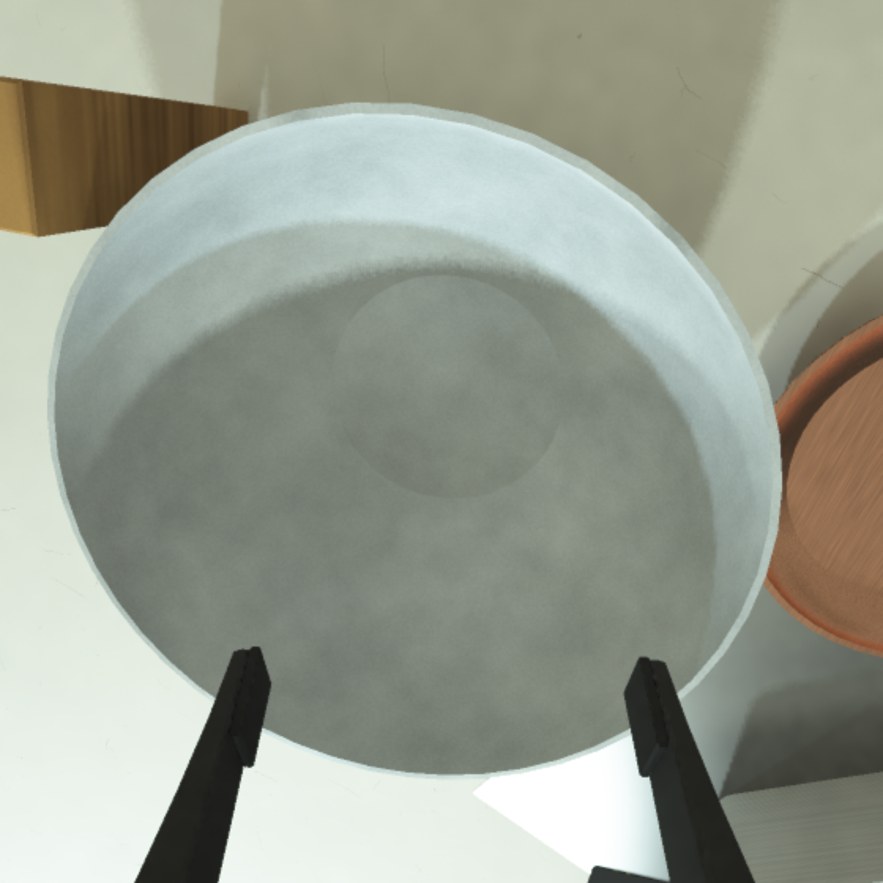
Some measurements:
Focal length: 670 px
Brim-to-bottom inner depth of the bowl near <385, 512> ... 0.096m
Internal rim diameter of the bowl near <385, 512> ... 0.190m
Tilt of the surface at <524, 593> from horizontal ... 57 deg
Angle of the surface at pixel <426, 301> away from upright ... 90 deg
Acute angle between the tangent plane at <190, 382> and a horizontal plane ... 62 deg
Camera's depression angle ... 65 deg
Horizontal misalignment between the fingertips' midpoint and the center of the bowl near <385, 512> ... 0.025m
